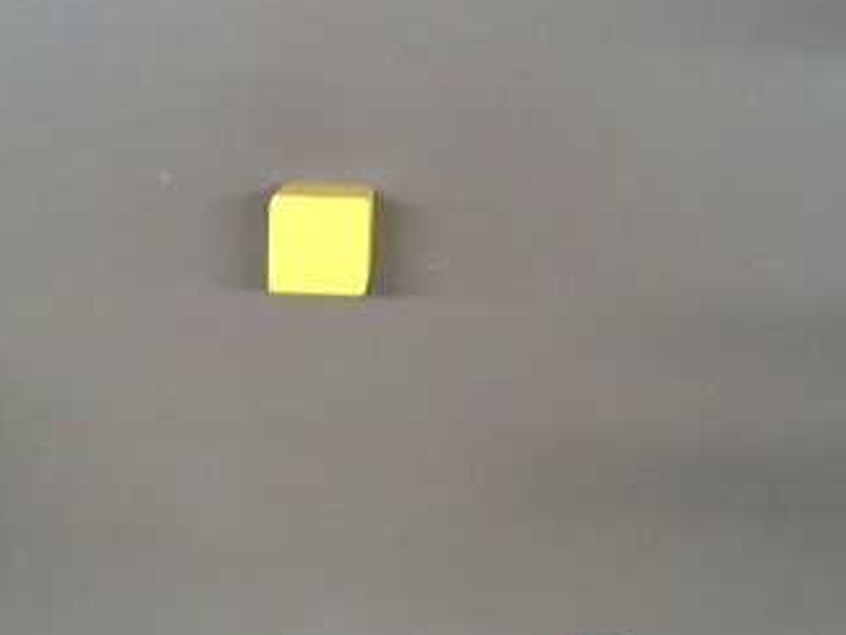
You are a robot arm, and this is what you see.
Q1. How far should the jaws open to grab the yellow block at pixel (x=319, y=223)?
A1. 5.1 cm

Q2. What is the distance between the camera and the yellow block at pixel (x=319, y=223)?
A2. 50.2 cm

